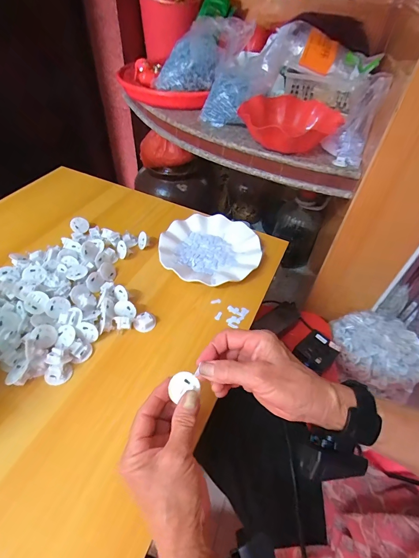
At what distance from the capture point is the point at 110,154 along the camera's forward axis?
123.8 cm

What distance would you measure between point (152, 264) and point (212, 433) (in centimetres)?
29.2

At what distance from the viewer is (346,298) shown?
849mm

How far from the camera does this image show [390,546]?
29.6cm

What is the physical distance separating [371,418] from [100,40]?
3.926ft

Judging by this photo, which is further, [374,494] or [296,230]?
[296,230]

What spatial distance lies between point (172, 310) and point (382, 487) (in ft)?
1.186

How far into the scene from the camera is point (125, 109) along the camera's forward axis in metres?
1.095

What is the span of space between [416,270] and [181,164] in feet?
2.523

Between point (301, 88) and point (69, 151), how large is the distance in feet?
3.046

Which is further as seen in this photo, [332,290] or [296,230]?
[296,230]

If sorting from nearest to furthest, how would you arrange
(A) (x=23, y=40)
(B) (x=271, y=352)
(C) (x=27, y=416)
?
(B) (x=271, y=352) → (C) (x=27, y=416) → (A) (x=23, y=40)

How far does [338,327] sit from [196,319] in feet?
1.600

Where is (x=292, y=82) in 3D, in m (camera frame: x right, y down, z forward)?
(0.202, -0.481, 0.739)

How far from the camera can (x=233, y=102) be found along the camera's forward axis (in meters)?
0.735

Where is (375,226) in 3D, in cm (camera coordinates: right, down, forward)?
(39.2, -12.4, 71.4)

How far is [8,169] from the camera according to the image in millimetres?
1222

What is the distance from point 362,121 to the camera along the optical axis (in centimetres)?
64.3

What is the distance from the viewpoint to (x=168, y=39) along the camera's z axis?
1008 millimetres

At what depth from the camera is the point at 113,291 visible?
1.581 feet

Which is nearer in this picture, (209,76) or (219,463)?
(219,463)

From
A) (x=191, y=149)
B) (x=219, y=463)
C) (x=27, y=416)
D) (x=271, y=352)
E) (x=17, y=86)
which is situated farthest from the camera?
(x=17, y=86)

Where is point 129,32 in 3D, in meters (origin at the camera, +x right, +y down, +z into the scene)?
(-0.284, -0.869, 1.065)
